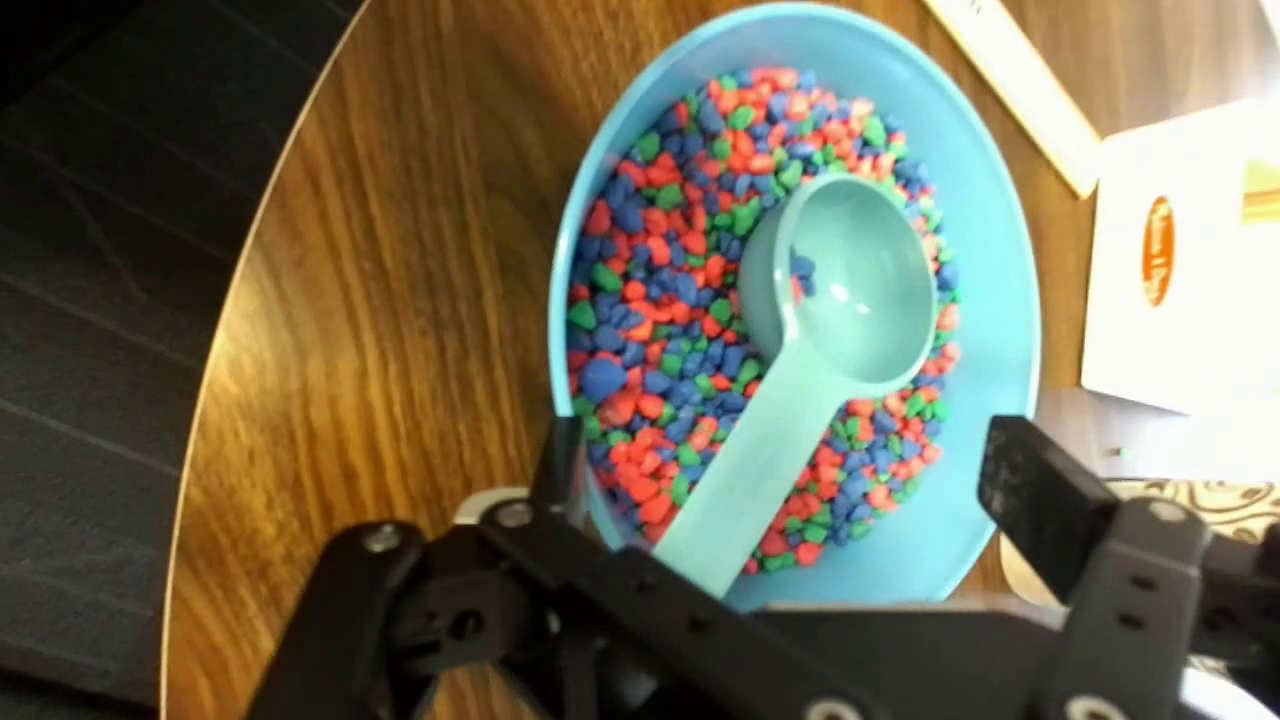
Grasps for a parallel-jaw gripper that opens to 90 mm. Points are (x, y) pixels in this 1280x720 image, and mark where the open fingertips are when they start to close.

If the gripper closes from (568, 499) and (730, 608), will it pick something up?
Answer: No

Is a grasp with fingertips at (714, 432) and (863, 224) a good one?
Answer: No

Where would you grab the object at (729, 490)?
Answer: [[707, 301], [863, 418]]

